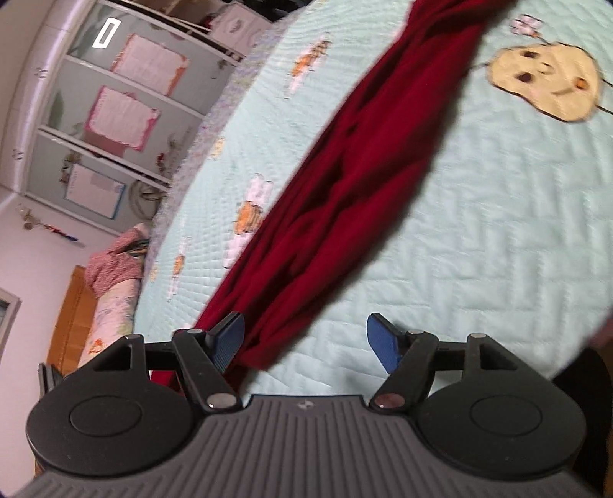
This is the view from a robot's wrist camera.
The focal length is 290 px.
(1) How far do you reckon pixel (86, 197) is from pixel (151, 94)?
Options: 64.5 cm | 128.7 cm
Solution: 128.7 cm
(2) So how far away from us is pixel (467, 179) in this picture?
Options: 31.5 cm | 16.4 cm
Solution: 16.4 cm
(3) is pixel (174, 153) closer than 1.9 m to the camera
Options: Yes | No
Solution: No
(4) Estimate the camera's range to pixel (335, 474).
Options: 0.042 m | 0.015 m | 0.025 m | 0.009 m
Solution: 0.042 m
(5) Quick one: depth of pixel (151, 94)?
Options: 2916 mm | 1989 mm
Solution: 1989 mm
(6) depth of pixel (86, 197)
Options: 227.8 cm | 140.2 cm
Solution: 227.8 cm
